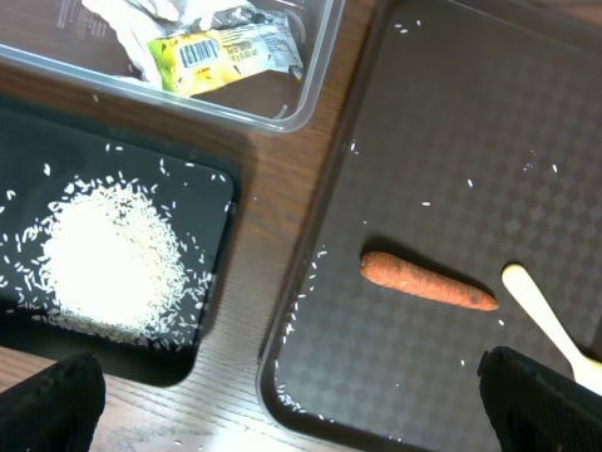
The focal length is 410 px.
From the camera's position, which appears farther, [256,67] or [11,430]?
[256,67]

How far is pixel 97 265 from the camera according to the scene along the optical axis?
341 mm

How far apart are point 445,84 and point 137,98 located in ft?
0.86

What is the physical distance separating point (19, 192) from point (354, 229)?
285 millimetres

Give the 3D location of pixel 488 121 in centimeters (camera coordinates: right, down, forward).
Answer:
(16.3, -9.1, 35.9)

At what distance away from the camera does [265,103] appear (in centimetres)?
34.6

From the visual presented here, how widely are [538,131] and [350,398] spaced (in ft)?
0.95

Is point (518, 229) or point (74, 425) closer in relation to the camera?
point (74, 425)

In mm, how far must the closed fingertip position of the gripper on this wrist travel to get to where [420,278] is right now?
267

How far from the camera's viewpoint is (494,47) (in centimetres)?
35.5

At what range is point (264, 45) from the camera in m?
0.30

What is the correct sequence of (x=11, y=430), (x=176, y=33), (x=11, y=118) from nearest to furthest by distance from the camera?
1. (x=11, y=430)
2. (x=176, y=33)
3. (x=11, y=118)

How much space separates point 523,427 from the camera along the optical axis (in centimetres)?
8.3

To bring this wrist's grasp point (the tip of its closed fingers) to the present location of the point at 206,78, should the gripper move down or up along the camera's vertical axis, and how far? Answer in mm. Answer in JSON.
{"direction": "up", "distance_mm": 139}

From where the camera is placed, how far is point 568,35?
0.36 m

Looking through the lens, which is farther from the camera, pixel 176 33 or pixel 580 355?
pixel 580 355

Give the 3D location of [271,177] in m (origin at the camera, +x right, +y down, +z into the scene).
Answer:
(-0.026, -0.042, 0.351)

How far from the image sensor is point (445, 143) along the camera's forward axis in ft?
1.17

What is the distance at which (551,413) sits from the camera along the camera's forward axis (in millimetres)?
73

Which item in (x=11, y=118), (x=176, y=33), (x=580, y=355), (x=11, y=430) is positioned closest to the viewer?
(x=11, y=430)

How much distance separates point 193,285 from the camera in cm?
34.9

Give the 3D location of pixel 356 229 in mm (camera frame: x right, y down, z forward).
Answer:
(48, 3, 356)

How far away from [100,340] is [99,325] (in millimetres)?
13

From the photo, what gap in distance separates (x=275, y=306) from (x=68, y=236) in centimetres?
18.6

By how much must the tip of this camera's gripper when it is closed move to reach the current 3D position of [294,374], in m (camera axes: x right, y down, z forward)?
(-0.002, 0.098, 0.266)

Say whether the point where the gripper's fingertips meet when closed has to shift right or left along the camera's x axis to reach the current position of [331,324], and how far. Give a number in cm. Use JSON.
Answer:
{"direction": "right", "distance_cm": 3.1}

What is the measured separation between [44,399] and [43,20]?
0.37 metres
